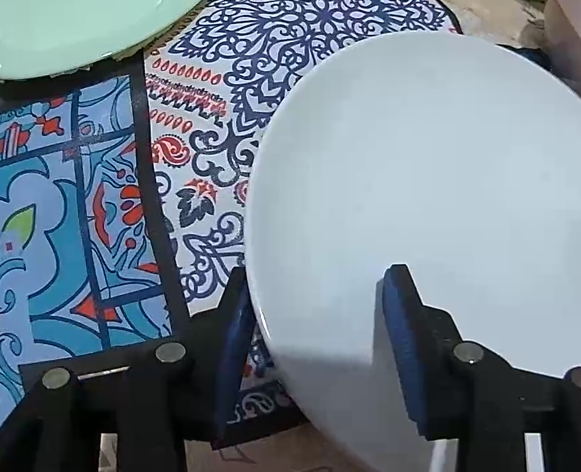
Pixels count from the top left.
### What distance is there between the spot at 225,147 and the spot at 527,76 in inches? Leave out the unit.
6

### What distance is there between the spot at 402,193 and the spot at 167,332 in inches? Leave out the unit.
4

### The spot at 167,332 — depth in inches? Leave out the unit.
5

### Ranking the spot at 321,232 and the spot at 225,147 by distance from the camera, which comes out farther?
spot at 225,147

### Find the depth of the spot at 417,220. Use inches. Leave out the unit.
5

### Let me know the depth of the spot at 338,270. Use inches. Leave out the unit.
5

